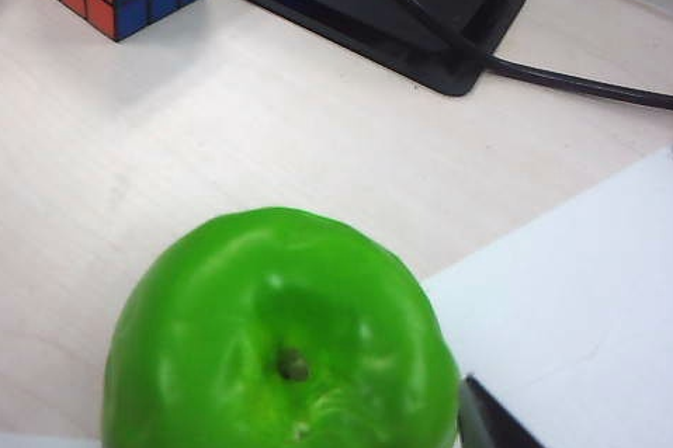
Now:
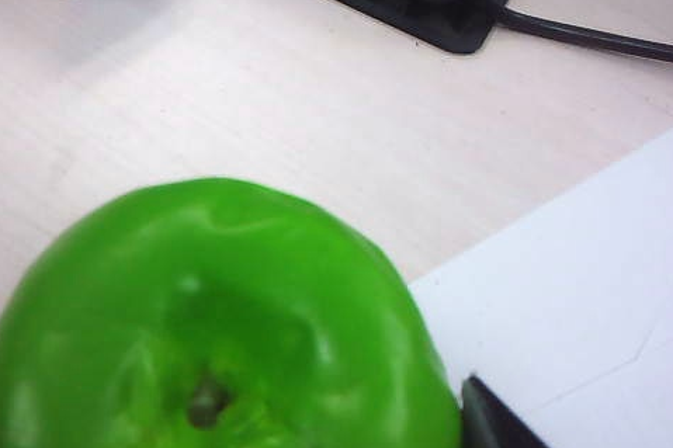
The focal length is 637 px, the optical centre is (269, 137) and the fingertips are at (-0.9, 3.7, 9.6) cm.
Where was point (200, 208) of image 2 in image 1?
[268, 231]
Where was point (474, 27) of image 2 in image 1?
[465, 72]
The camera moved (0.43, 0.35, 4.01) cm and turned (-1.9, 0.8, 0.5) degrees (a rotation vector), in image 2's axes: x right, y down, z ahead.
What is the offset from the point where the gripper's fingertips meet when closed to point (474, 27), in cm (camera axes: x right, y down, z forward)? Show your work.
Match in image 1: (465, 72)
Lens distortion: small
Corrected for the turn = (465, 72) rotated by (1.9, -0.8, -0.5) degrees = (455, 49)
Parallax in y = 49 − 27 = 22 px
Pixels from centre = 49 − 137 = -88 px
Depth = (focal length × move down − pixels from centre × move ahead) / parallax = (637 × 0.35 − (-88) × 4.01) / 22 = (222.95 − (-352.88)) / 22 = 575.83 / 22 = 26.2 cm
Right of the camera = (x − centre x) × depth / focal length = (474 − 269) × 26.2 / 637 = 8.4 cm
Down from the camera = (y − centre y) × depth / focal length = (27 − 137) × 26.2 / 637 = -4.5 cm
Offset = (right, down, depth) − fingertips = (8.4, -4.5, 26.2) − (-0.9, 3.7, 9.6) = (9.3, -8.2, 16.6) cm
Between the fingers? no
